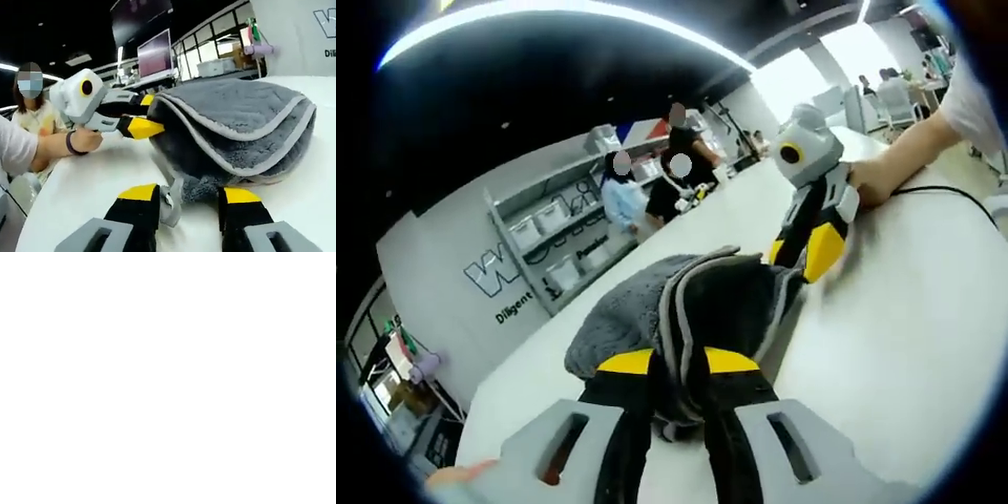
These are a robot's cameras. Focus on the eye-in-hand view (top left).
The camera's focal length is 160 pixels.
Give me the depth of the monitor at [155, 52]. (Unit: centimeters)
about 82.5 centimeters
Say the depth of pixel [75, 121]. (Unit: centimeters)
about 23.8 centimeters
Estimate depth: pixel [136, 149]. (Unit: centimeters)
about 29.4 centimeters
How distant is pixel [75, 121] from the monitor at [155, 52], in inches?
about 28.4 inches
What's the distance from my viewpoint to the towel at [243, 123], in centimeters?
about 11.8 centimeters
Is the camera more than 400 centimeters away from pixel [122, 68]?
yes
